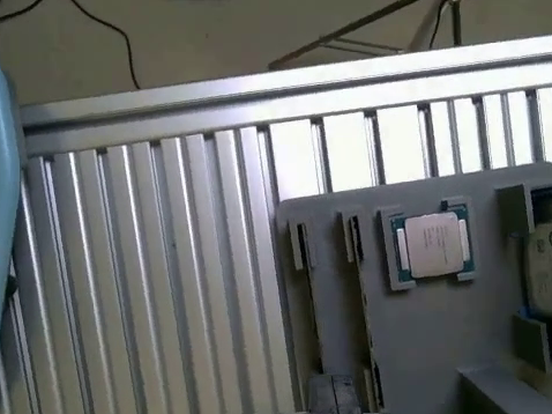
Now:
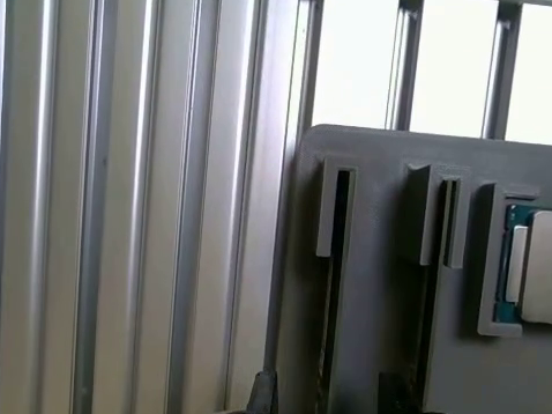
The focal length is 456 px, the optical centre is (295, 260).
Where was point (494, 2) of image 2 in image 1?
[361, 113]
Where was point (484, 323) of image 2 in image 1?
[394, 284]
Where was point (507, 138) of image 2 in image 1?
[386, 182]
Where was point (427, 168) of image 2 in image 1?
[341, 212]
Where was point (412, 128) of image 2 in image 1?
[333, 189]
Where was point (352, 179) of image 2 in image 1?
[304, 228]
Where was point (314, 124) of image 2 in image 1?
[281, 201]
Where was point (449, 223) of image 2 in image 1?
[359, 237]
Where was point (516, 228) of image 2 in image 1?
[398, 230]
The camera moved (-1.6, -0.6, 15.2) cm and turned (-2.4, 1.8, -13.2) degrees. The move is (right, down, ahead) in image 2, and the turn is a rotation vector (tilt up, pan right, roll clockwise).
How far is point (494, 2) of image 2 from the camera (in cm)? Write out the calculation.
In image 1: (361, 113)
Lens distortion: small
Without the rotation = (361, 113) rotated by (2.4, -1.8, 13.2) degrees = (382, 110)
Shift in x = 382 − 494 = -112 px
Pixels from centre = 382 − 295 = 87 px
Depth = (focal length × move right − pixels from centre × move ahead) ÷ shift = (456 × (-1.6) − 87 × 15.2) ÷ (-112) = (-729.6 − 1322.4) ÷ (-112) = -2052 ÷ (-112) = 18.3 cm
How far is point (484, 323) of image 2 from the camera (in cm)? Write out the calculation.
In image 1: (394, 284)
Lens distortion: small
Without the rotation = (394, 284) rotated by (2.4, -1.8, 13.2) degrees = (373, 285)
Shift in x = 373 − 484 = -111 px
Pixels from centre = 373 − 295 = 78 px
Depth = (focal length × move right − pixels from centre × move ahead) ÷ shift = (456 × (-1.6) − 78 × 15.2) ÷ (-111) = (-729.6 − 1185.6) ÷ (-111) = -1915.2 ÷ (-111) = 17.3 cm
